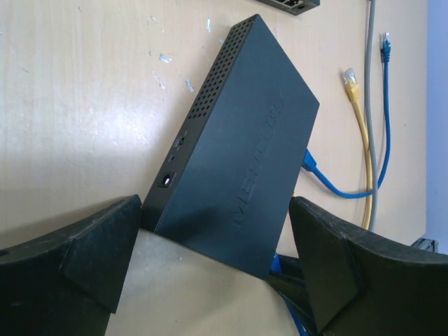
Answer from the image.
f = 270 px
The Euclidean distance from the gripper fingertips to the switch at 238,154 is 4 centimetres.
